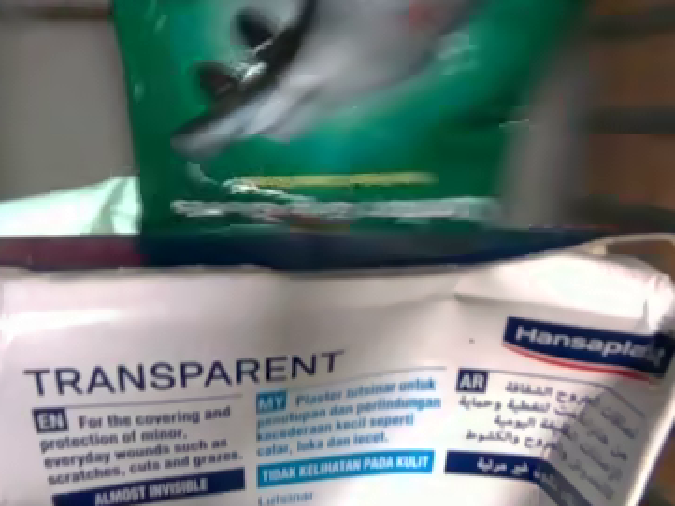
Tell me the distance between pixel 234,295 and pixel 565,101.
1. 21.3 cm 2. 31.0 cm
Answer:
1
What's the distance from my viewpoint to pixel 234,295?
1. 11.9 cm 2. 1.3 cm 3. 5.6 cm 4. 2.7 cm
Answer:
3
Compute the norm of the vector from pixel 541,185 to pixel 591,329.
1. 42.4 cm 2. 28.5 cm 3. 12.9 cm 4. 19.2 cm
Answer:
4
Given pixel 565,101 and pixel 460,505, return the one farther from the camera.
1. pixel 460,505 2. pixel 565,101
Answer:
2
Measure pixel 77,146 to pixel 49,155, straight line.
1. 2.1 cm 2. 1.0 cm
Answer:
2
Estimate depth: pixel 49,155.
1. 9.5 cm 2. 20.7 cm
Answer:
2
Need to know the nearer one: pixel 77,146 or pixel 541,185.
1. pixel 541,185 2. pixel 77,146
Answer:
2
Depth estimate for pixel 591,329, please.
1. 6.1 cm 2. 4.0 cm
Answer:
1
